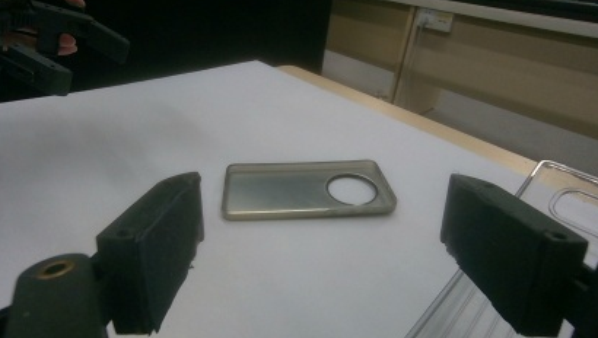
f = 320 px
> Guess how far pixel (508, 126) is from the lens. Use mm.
2036 millimeters.
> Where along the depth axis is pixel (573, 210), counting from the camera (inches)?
12.9 inches.
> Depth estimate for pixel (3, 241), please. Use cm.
24.5 centimeters.
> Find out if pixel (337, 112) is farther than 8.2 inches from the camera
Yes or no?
Yes.
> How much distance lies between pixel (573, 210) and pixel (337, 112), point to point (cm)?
30.7 centimeters.
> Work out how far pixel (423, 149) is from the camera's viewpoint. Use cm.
41.6 centimeters.
